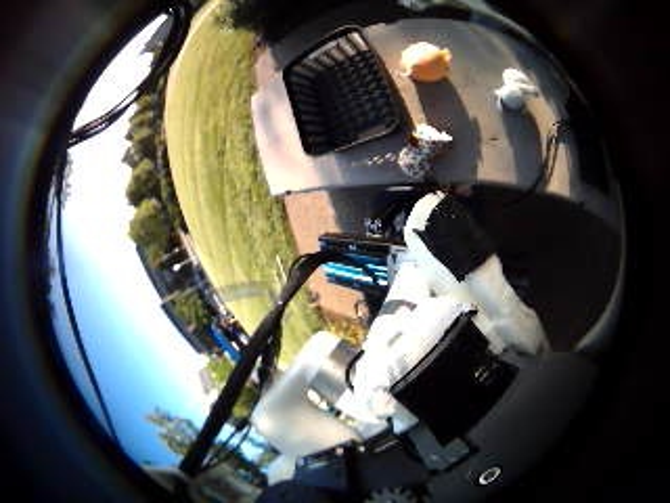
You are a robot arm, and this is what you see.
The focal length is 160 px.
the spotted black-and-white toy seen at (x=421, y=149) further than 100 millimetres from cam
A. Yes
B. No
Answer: A. Yes
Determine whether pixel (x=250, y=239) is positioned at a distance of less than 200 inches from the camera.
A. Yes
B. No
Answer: A. Yes
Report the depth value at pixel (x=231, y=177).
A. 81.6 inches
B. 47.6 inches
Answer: A. 81.6 inches
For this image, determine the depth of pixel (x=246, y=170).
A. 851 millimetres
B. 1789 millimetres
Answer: B. 1789 millimetres
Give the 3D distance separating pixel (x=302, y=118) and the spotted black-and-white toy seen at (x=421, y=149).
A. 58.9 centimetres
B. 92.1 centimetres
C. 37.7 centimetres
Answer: C. 37.7 centimetres
